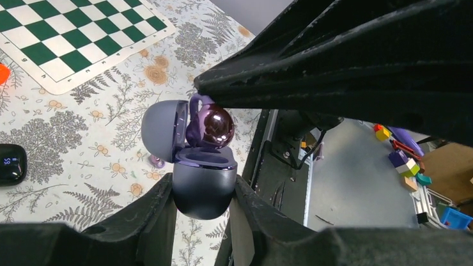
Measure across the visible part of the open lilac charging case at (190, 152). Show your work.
Real span ≈ 5.2 cm
Edge pixels: (163, 101), (222, 213)
Span in pixels = √((222 − 163)² + (213 − 101)²) = 127 px
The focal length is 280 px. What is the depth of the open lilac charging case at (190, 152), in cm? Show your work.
Depth = focal length × real span / span in pixels = 280 × 5.2 / 127 = 11.5 cm
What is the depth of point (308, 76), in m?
0.096
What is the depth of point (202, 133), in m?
0.113
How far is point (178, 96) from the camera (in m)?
0.532
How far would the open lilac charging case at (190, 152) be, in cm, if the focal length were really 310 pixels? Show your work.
Depth = focal length × real span / span in pixels = 310 × 5.2 / 127 = 12.7 cm
